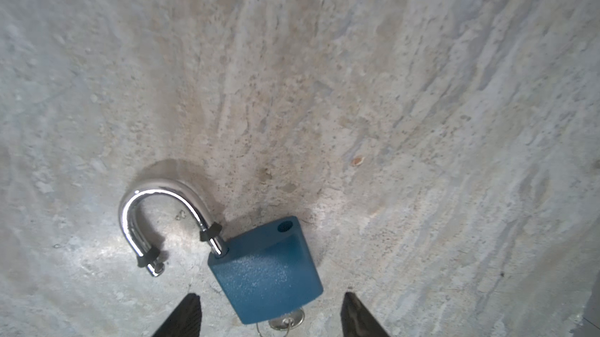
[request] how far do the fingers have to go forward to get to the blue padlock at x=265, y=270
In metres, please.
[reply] 0.015
